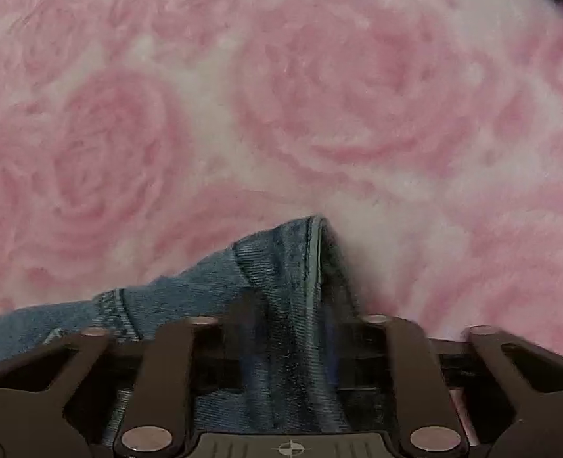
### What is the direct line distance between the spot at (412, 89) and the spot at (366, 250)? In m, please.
about 0.08 m

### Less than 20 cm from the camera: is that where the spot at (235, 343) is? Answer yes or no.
yes

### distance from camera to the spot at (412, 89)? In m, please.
about 0.21 m

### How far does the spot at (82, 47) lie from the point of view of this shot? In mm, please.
about 307 mm

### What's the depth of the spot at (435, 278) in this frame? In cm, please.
about 18 cm

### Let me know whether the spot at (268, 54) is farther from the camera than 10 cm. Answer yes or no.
yes

